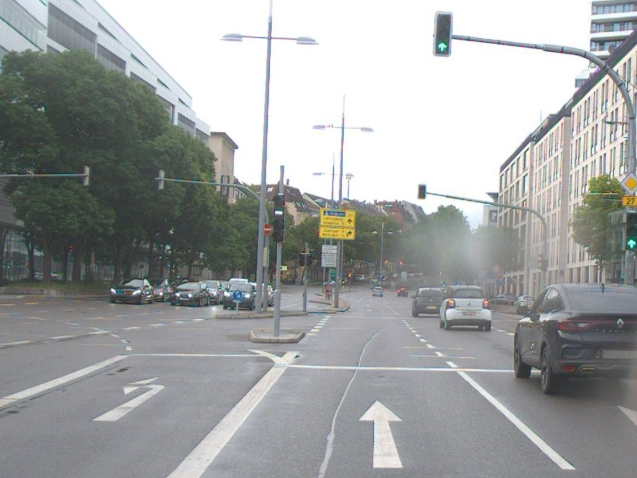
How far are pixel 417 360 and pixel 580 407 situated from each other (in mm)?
8071

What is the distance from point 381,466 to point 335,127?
68.0 m

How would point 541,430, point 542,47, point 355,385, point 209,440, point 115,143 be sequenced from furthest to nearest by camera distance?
point 115,143 > point 542,47 > point 355,385 > point 541,430 > point 209,440

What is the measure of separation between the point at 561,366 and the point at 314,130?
63203 mm

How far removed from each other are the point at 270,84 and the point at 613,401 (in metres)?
37.5

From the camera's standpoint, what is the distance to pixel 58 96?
6939cm

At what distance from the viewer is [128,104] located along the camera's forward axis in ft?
238

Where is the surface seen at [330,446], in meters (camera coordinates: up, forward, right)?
(-1.91, 10.16, 0.11)

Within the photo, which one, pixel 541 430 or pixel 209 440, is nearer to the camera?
pixel 209 440

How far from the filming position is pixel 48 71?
2723 inches

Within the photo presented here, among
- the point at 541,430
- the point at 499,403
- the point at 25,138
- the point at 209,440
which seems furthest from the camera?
the point at 25,138

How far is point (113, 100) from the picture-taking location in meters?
71.4

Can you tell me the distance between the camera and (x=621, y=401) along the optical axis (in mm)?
14165

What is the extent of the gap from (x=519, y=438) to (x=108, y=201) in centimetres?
7006

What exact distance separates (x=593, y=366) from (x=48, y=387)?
7.57 m

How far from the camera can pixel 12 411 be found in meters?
12.5

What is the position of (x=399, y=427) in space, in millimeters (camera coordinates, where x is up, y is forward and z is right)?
(-1943, 11334, 874)

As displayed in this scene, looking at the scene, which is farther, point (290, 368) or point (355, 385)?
point (290, 368)

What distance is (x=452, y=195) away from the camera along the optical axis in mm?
54557

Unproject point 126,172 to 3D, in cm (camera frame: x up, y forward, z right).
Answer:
(424, 7229, -1277)

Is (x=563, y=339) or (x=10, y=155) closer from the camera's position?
(x=563, y=339)

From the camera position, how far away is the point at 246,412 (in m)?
12.6

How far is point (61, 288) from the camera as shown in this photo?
6945 centimetres
